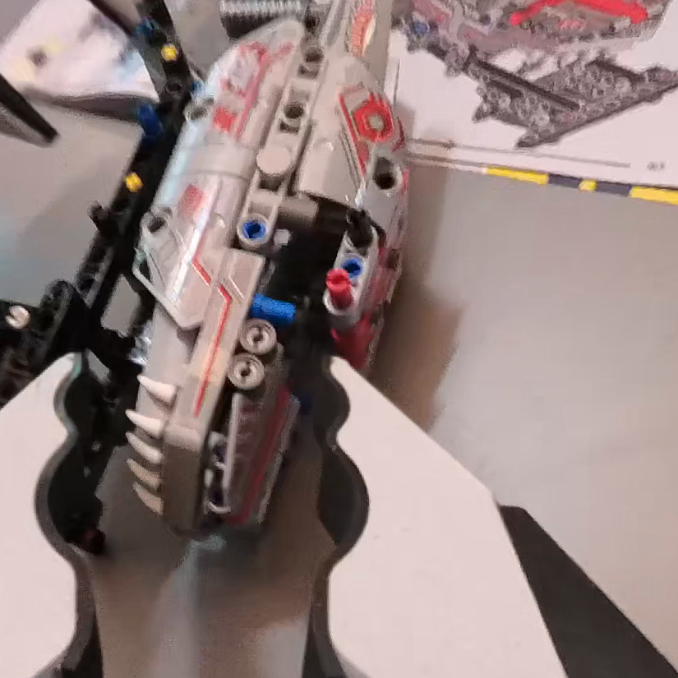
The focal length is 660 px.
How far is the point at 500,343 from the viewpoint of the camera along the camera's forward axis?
18.8 centimetres

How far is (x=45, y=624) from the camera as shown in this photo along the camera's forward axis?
0.214 ft

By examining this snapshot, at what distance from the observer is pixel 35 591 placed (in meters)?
0.069

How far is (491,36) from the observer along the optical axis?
0.251 m

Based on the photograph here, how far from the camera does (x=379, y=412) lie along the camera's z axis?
11.4cm

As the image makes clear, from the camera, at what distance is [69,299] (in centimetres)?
14.9

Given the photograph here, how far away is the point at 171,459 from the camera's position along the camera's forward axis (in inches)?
5.27
